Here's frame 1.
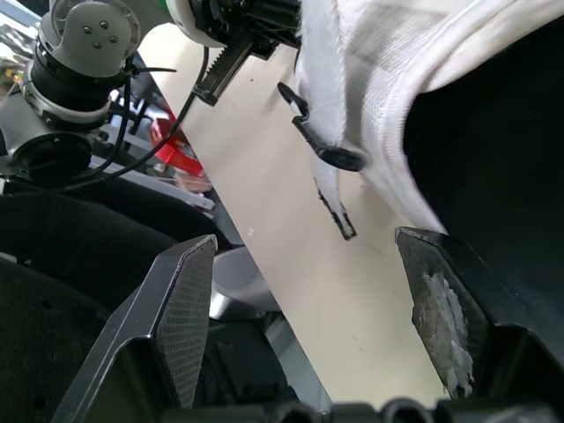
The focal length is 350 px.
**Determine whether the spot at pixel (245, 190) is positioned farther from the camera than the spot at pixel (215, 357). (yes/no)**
no

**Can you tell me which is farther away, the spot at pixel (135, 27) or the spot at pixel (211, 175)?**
spot at pixel (211, 175)

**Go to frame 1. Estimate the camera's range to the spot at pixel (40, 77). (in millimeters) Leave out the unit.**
233

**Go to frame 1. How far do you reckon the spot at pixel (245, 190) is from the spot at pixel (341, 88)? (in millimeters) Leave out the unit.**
156

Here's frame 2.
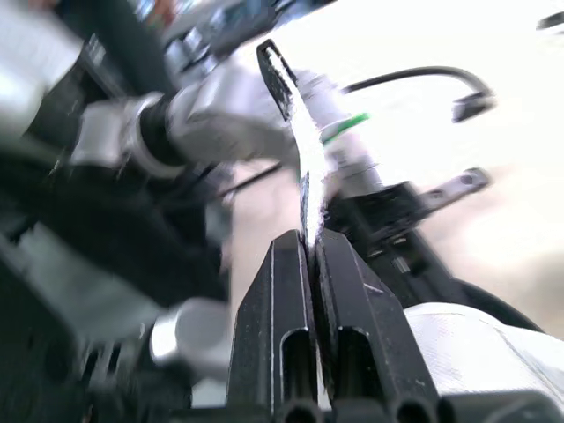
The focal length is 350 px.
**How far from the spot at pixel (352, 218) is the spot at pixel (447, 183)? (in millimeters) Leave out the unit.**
59

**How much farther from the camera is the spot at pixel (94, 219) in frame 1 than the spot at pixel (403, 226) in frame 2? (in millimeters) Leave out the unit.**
486

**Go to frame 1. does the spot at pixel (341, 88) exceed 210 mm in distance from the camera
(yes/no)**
no

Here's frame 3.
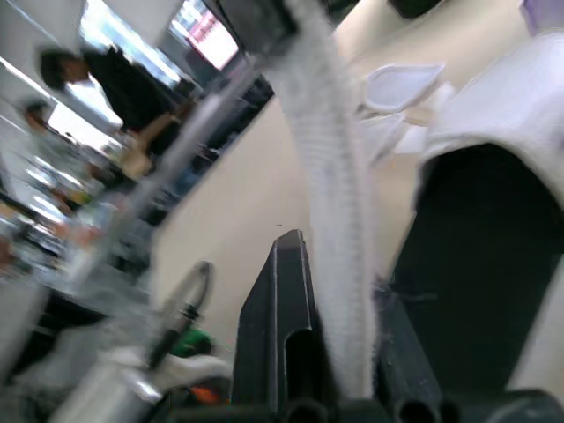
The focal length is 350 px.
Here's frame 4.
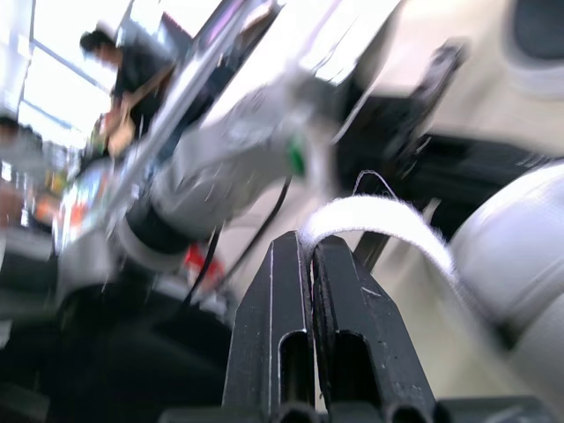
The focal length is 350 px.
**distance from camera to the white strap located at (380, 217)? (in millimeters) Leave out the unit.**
80

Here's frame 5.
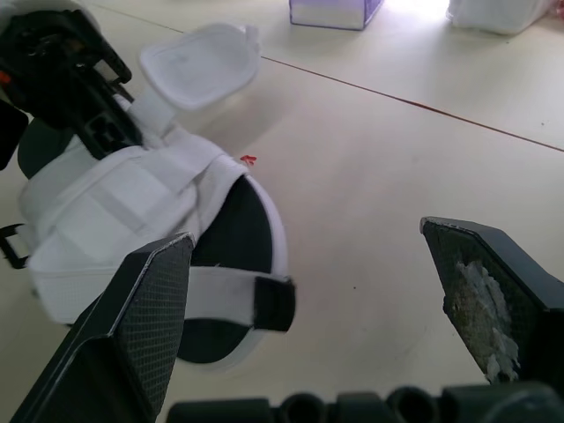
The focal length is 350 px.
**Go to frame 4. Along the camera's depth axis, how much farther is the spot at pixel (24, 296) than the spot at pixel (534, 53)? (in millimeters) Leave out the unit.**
63

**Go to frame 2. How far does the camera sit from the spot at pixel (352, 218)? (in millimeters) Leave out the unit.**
174

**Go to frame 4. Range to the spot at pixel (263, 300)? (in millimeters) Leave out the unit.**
68

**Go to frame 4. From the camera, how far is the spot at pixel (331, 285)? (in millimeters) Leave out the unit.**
69

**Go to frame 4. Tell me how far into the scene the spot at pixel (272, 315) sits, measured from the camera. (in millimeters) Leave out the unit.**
64

